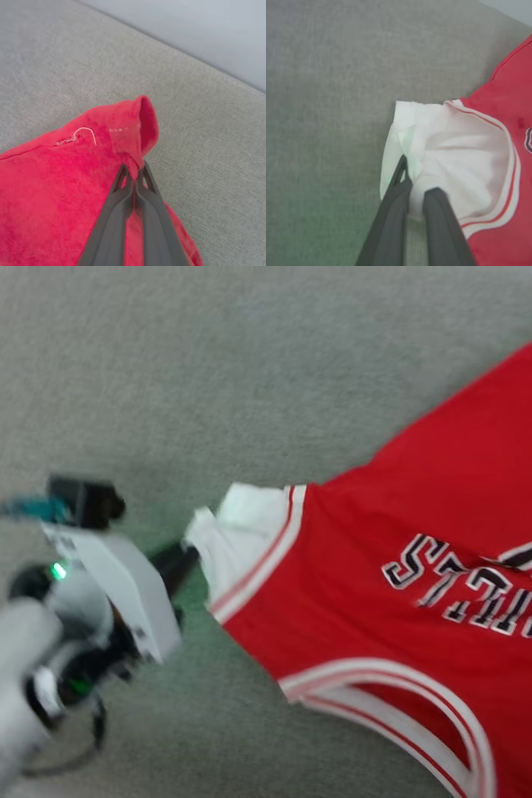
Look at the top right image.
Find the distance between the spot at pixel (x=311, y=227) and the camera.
Roughly 0.119 meters.
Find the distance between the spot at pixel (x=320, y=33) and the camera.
Roughly 0.163 meters.
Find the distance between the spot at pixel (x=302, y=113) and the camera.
Roughly 0.137 meters.
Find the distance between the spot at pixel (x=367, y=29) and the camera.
Roughly 0.178 meters.
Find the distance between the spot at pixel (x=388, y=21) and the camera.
Roughly 0.190 meters.
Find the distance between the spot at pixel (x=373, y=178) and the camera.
Roughly 0.135 meters.
